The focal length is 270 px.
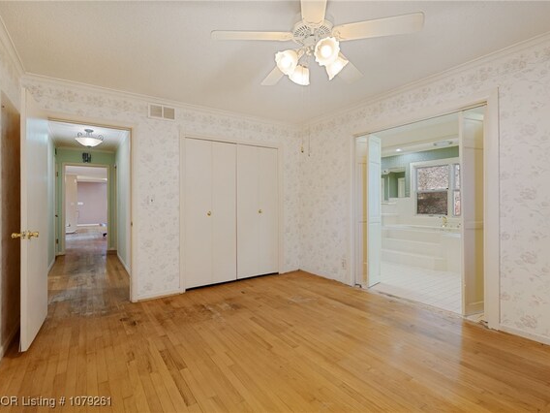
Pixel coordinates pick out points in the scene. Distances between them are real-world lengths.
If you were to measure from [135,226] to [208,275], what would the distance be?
1197mm

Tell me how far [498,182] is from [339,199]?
1.87 m

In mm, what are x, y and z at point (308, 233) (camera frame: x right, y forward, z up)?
(554, 4581, -445)

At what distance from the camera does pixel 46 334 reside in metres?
2.39

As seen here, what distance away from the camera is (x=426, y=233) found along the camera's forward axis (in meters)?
5.61

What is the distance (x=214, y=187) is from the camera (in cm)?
391

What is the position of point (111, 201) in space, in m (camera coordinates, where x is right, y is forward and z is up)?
(-4.05, 6.73, 0.13)

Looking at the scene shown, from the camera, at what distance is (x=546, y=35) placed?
2.21m

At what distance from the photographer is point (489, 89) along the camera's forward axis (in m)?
2.54

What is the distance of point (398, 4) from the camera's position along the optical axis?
6.09 ft

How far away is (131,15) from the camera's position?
1932mm

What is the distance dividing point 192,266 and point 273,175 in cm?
187

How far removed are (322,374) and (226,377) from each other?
656 millimetres

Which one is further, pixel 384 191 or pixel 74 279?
pixel 384 191

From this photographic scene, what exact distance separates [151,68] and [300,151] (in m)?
2.66

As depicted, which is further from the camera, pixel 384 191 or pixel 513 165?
pixel 384 191

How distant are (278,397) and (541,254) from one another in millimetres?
2377

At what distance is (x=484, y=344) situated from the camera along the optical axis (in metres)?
2.26

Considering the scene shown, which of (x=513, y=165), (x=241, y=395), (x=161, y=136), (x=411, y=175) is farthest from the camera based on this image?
(x=411, y=175)

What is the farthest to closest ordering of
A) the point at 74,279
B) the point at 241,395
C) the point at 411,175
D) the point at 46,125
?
the point at 411,175 → the point at 74,279 → the point at 46,125 → the point at 241,395

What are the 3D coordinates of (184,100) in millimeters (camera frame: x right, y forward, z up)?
(-1163, 3488, 1358)

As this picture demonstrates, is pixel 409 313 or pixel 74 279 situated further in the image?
pixel 74 279

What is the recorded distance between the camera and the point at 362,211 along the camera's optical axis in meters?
3.87
